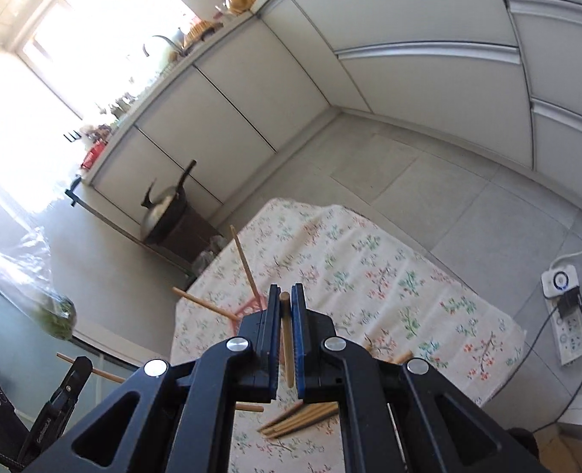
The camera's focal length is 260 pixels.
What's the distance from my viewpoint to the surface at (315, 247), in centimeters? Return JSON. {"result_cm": 53.1}
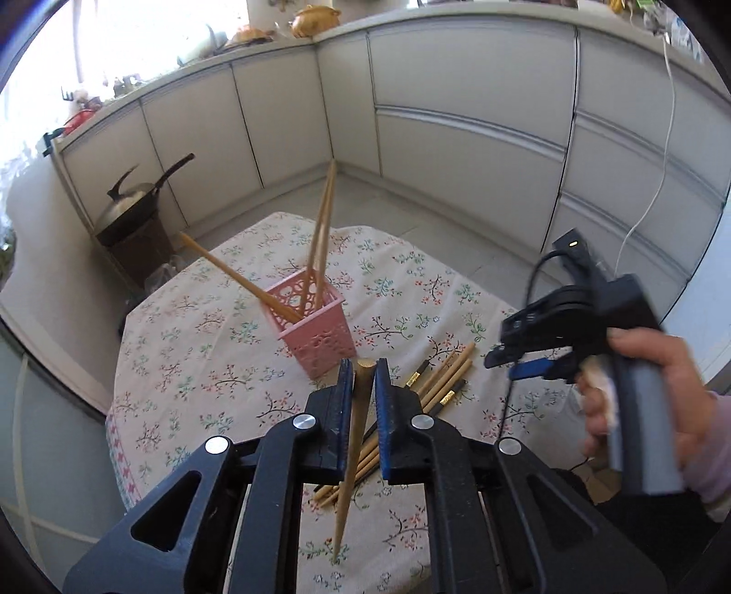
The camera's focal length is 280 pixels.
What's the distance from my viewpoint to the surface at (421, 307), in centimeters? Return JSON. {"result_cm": 39.3}
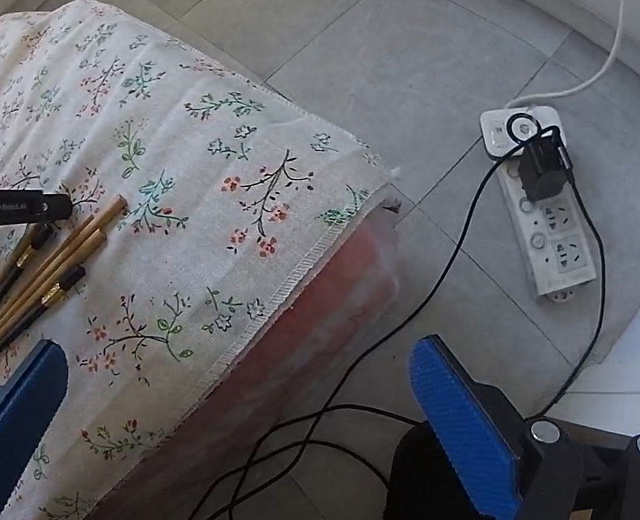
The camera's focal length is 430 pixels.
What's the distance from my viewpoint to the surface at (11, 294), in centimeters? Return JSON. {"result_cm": 26.3}
